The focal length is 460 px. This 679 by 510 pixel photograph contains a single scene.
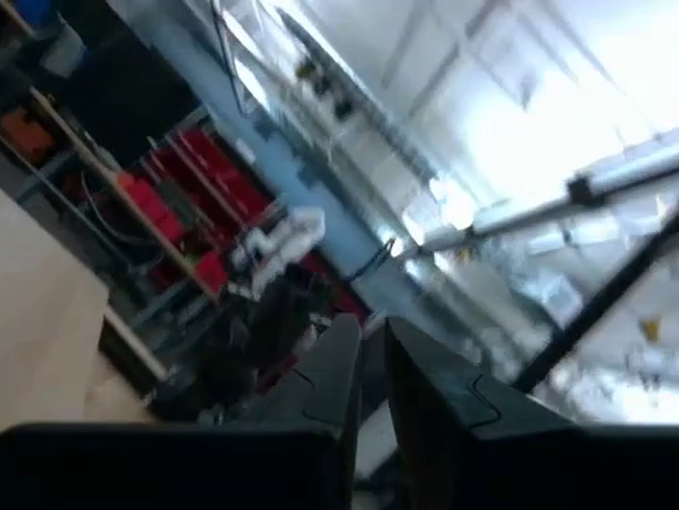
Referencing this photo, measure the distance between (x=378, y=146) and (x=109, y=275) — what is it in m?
2.857

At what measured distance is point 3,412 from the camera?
0.201 metres

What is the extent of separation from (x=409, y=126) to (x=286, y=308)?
388.2 cm

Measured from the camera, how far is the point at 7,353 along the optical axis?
23.6cm

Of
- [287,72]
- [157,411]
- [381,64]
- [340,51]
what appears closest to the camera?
[157,411]

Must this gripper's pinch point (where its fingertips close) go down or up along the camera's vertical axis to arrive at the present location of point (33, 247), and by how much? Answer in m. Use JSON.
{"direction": "up", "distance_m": 0.026}

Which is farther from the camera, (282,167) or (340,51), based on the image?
(282,167)

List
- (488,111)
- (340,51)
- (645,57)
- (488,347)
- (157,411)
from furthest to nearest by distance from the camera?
(488,347) > (340,51) > (488,111) > (645,57) > (157,411)

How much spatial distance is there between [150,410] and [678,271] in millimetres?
3291

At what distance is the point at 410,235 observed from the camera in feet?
16.512

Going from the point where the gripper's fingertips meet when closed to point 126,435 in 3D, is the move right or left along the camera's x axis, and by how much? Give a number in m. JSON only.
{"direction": "left", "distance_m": 0.025}

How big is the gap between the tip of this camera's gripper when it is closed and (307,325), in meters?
0.523

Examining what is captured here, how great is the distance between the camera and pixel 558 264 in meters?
4.025

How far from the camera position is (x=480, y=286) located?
4.883m

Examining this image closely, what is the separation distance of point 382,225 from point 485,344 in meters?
1.798

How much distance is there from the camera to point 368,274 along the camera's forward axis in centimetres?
526.1

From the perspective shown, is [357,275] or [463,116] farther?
[357,275]

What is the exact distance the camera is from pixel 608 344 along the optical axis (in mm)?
3934

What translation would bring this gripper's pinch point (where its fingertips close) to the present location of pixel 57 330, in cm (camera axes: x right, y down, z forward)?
(-20.0, 3.1, 19.5)

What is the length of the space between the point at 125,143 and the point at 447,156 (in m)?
2.894

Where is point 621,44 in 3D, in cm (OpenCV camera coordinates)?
(139.8, -104.1, 227.0)

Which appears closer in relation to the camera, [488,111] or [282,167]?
[488,111]

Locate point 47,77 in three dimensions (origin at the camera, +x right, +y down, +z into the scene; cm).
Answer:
(-234.0, -142.1, 362.4)

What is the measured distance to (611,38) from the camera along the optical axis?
90.36 inches

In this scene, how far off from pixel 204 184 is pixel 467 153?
2472 mm

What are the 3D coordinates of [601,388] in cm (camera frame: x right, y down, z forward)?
(245.3, 125.2, 426.1)

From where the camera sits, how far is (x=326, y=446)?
35mm
